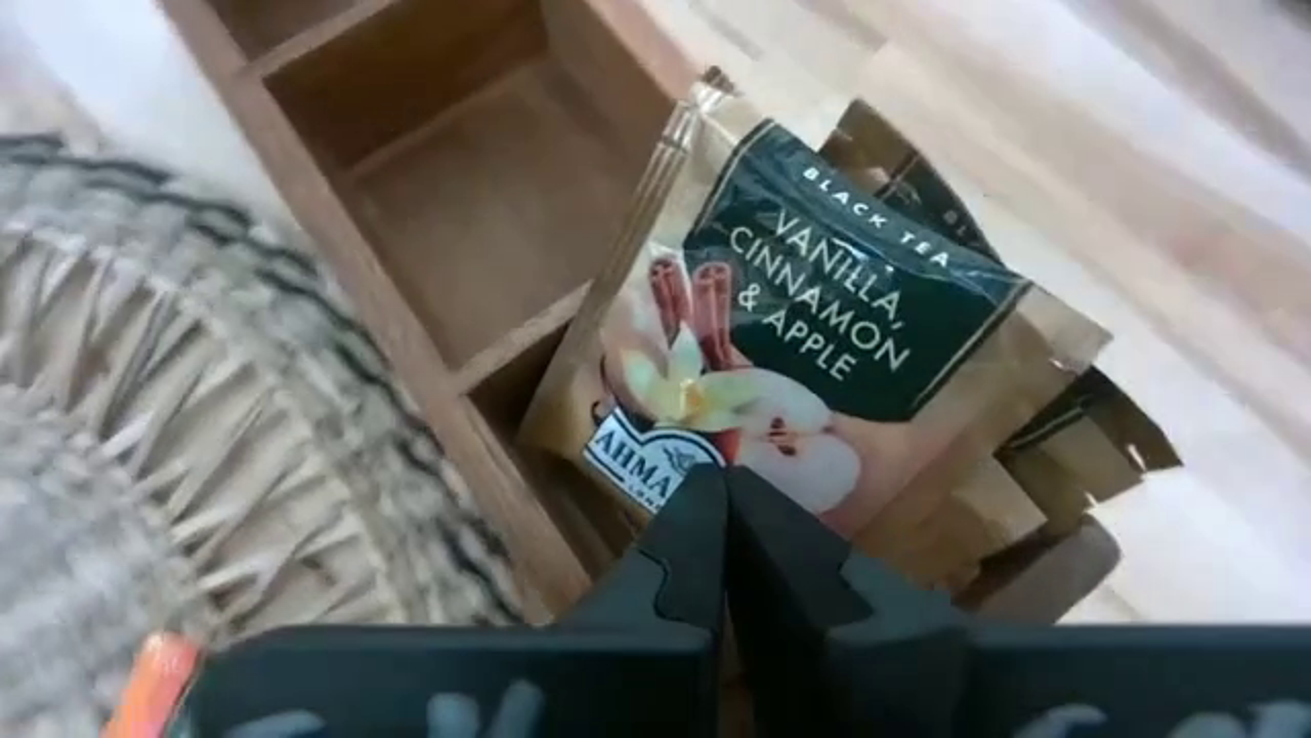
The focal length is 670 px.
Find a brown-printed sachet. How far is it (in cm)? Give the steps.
Position in the image: (804, 345)
Endpoints: (614, 257), (963, 480)
Size in the image = sqrt((963 - 614)**2 + (480 - 257)**2) = 414 px
Actual size ~ 6.3 cm
Depth = focal length * actual size / size in the image = 670 * 6.3 / 414 = 10.2 cm
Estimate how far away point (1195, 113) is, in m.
0.182
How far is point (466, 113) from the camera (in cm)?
17.3
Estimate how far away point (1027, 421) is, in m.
0.091
